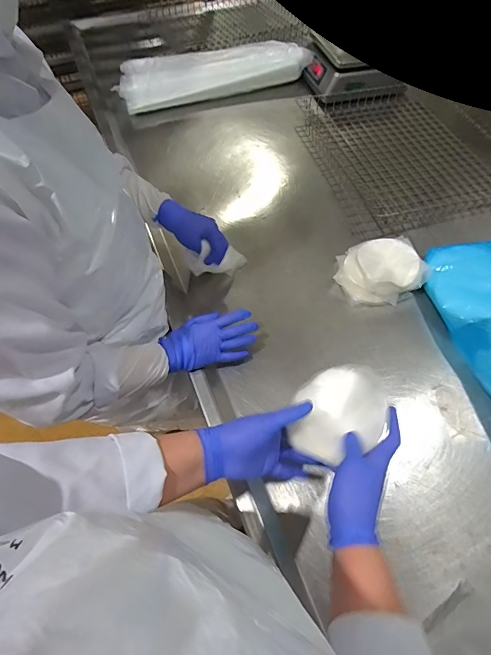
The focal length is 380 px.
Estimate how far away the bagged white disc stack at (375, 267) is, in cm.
75.8
